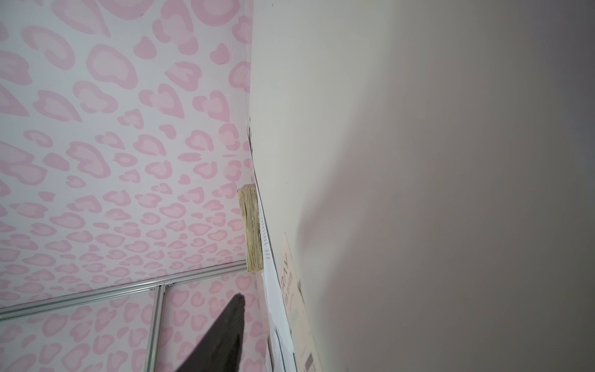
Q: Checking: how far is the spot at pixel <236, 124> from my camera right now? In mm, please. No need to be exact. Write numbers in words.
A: Five hundred two millimetres
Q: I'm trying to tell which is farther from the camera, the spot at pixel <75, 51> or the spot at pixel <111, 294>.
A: The spot at pixel <111, 294>
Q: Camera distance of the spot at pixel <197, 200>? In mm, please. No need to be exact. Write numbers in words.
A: Six hundred forty-three millimetres
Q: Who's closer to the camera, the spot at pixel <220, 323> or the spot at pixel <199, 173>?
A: The spot at pixel <220, 323>
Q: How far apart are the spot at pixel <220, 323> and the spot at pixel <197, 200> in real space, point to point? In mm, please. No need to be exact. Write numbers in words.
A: Six hundred thirty-two millimetres
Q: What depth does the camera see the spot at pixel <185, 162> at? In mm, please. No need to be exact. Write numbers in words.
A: Five hundred forty millimetres
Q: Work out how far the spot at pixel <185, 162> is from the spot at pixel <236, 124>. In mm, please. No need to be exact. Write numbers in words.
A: One hundred seventy millimetres
